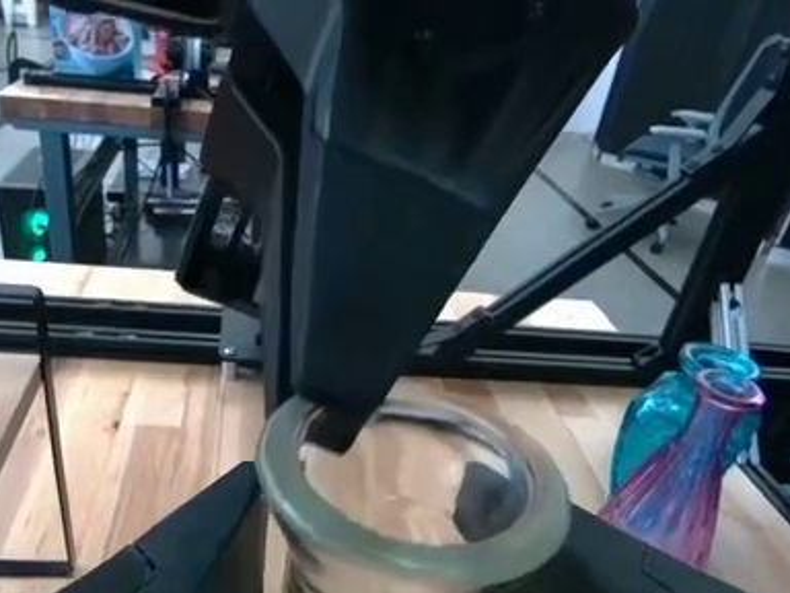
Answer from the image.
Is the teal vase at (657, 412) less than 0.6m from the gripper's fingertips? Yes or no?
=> yes
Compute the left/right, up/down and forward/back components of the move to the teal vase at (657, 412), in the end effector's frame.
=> 0.204m right / 0.109m down / 0.290m forward
